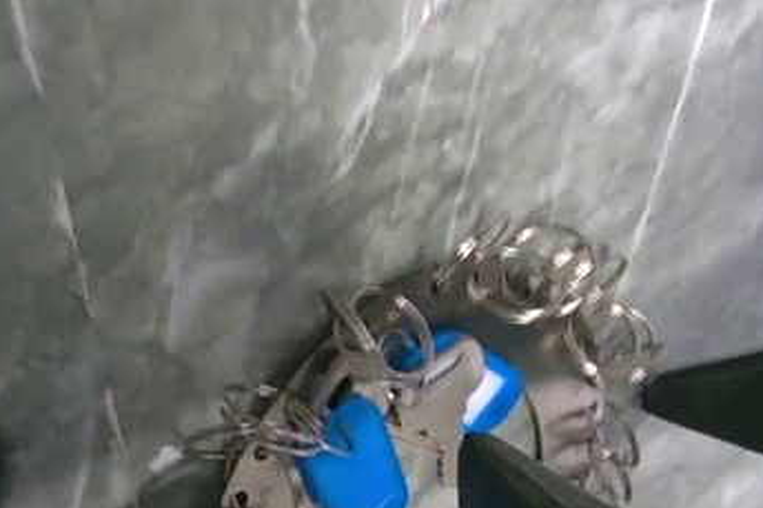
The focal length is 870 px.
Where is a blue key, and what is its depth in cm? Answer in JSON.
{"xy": [360, 484], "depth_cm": 19.2}
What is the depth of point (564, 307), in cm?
23.2
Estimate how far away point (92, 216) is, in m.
0.150
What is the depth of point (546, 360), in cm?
23.5
